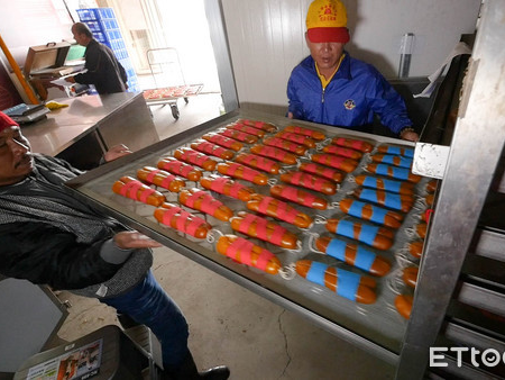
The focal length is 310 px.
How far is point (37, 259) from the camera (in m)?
0.890
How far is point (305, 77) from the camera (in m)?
1.563
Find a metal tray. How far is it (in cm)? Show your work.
Location: (276, 289)
Edges: (98, 168), (411, 292)
Span in the image = sqrt((411 - 98)**2 + (292 - 168)**2) = 337 px
Real span ~ 89.9 cm
Depth = focal length * real span / span in the image = 310 * 89.9 / 337 = 82.7 cm
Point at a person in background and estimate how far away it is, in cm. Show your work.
Location: (98, 64)
Edges: (74, 24), (115, 91)
Span in the image = sqrt((115 - 74)**2 + (91 - 24)**2) = 79 px
Real span ~ 74.2 cm
Depth = focal length * real span / span in the image = 310 * 74.2 / 79 = 291.2 cm
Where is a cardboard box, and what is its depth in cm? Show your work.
Location: (47, 61)
Edges: (24, 66), (67, 54)
Span in the image = sqrt((67 - 24)**2 + (66 - 54)**2) = 45 px
Real span ~ 44.9 cm
Depth = focal length * real span / span in the image = 310 * 44.9 / 45 = 309.3 cm
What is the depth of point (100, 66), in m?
2.945
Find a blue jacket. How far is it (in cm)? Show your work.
Location: (346, 97)
Edges: (288, 87), (406, 109)
Span in the image = sqrt((406 - 288)**2 + (109 - 87)**2) = 120 px
Real span ~ 58.4 cm
Depth = focal length * real span / span in the image = 310 * 58.4 / 120 = 150.9 cm
